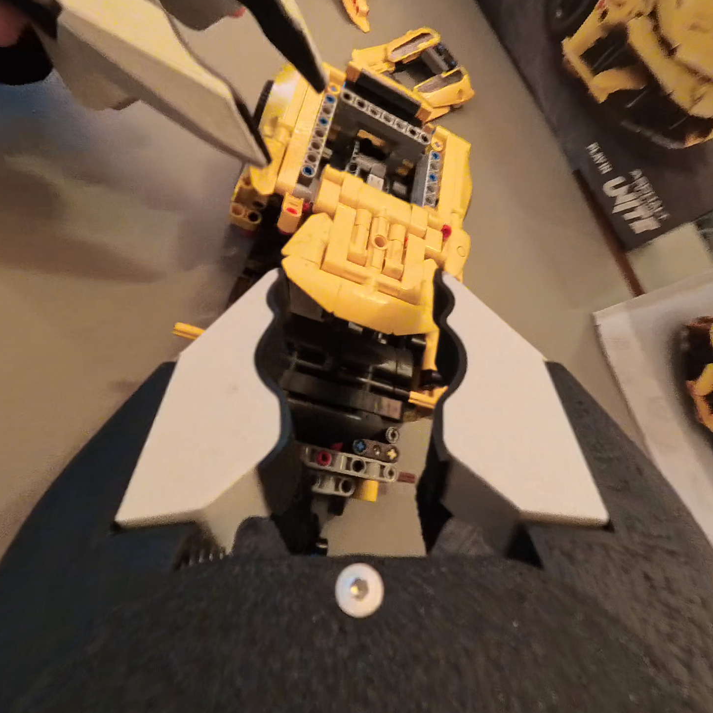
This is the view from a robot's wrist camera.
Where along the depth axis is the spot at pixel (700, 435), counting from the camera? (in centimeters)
It's roughly 26.6 cm from the lens.

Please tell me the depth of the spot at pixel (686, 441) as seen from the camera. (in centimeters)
Around 27.3 cm.

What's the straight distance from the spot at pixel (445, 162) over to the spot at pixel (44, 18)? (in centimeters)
Around 17.2 cm, point to point.

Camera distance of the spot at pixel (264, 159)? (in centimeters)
That's 13.7 cm.

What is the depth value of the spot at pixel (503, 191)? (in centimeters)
The spot at pixel (503, 191) sits about 30.5 cm away.

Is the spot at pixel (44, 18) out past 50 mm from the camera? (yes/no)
yes

